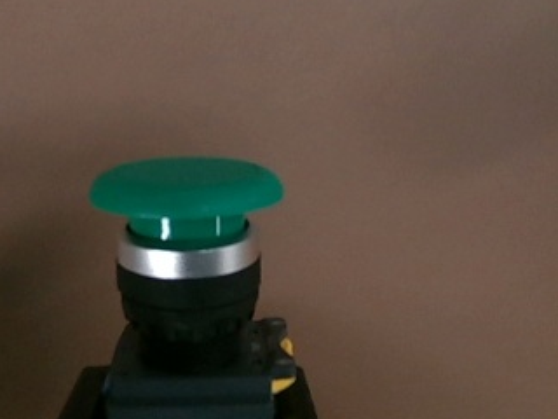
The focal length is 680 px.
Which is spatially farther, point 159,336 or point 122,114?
point 122,114

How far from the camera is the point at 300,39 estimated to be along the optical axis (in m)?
0.313

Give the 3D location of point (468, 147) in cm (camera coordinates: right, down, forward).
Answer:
(9.2, -3.1, 33.4)

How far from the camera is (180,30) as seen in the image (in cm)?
30.6

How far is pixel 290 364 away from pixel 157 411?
29 mm

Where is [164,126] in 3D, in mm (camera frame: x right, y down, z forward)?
(-55, -40, 317)

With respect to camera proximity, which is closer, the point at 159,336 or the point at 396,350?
the point at 159,336

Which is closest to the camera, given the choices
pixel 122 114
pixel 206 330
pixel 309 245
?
pixel 206 330

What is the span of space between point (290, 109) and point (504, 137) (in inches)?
4.18

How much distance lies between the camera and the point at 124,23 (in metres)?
0.303

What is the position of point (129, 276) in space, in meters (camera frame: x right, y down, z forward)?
(-0.029, 0.013, 0.129)

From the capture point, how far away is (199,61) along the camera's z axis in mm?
311

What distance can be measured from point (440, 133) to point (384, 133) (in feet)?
0.090

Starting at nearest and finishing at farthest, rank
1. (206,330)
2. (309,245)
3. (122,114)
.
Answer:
(206,330) → (122,114) → (309,245)

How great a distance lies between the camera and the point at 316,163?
12.97 inches

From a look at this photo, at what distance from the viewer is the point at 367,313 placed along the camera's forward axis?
352 mm

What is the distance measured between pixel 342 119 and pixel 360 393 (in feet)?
0.474

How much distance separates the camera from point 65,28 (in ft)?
0.986

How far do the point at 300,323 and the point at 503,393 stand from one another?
0.115 m

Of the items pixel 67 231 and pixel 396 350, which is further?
pixel 396 350

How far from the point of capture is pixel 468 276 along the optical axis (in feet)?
1.154

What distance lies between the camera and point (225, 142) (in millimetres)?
322

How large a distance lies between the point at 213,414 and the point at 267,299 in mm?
215
